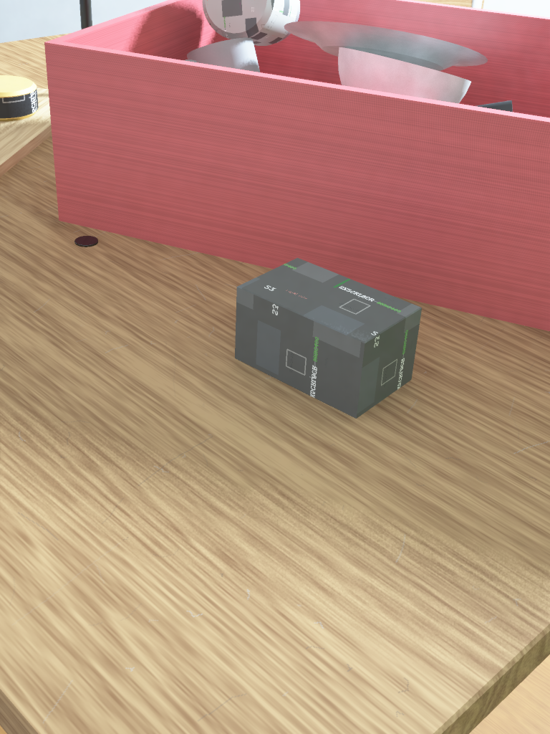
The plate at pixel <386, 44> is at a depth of 896 millimetres.
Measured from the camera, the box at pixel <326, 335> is 637 millimetres away.
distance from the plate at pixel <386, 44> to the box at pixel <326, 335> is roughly 394 millimetres
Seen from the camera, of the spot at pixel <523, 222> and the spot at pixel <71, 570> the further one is the spot at pixel <523, 222>.
